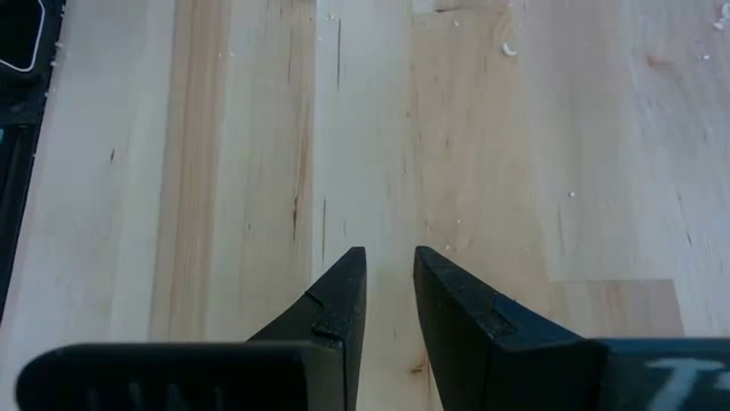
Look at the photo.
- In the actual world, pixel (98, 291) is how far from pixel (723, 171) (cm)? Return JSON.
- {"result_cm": 25.6}
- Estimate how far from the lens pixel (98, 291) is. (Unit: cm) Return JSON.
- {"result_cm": 15.9}
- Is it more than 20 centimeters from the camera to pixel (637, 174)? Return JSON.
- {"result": false}
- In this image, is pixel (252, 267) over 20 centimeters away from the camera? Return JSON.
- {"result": false}
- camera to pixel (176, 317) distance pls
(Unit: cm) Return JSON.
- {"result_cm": 15.2}
